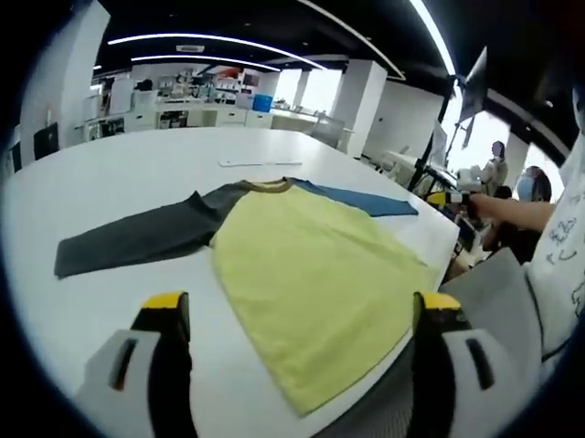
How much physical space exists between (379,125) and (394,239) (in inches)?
204.71

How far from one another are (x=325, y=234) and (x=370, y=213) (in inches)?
7.12

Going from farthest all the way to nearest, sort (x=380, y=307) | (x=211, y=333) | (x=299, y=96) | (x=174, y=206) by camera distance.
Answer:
(x=299, y=96) > (x=174, y=206) > (x=380, y=307) > (x=211, y=333)

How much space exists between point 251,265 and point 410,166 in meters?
2.25

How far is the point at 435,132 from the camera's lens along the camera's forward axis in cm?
72.2

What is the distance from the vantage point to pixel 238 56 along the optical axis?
456.1cm

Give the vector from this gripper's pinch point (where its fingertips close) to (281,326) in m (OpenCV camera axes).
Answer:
(-0.018, 0.072, 0.061)

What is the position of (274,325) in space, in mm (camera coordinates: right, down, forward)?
(-28, 121, 184)

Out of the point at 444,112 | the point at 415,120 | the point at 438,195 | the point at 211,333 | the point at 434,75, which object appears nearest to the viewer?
the point at 211,333

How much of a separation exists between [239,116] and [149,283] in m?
2.47

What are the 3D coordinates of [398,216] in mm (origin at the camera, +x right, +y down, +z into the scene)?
(293, 6, 517)

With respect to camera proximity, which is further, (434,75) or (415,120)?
(415,120)

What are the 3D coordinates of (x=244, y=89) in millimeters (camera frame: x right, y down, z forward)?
(-1545, -3483, 4405)

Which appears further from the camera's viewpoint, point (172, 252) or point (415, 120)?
point (415, 120)

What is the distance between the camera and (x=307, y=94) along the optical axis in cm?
545.1

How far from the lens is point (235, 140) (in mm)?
766

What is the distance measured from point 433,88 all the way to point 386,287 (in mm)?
5337

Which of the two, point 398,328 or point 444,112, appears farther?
point 444,112

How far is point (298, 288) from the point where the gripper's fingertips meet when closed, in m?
0.12

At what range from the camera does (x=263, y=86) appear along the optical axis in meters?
5.79

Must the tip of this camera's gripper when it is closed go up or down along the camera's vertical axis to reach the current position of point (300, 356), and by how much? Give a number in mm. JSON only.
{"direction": "down", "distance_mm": 95}

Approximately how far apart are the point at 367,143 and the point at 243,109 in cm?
385.0

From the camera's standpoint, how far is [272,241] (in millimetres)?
299

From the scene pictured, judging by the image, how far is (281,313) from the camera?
19.9 centimetres

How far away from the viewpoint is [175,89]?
4158 millimetres

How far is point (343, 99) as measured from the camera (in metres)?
3.93

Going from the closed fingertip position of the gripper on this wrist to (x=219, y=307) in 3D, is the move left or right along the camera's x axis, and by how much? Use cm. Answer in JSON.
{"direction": "left", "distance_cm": 8.8}
